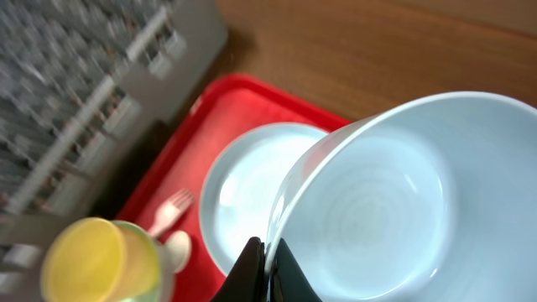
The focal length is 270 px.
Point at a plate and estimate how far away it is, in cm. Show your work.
Location: (254, 163)
Opposite edges: (209, 252), (285, 122)
Size in the image = √((285 - 209)² + (252 - 122)²) = 151 px
Real size ≈ 16.3 cm
Depth = focal length × real size / size in the image = 270 × 16.3 / 151 = 29.1 cm
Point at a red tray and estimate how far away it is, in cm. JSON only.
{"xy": [239, 105], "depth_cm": 35.3}
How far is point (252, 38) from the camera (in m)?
0.384
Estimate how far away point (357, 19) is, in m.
0.361
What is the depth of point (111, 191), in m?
0.339
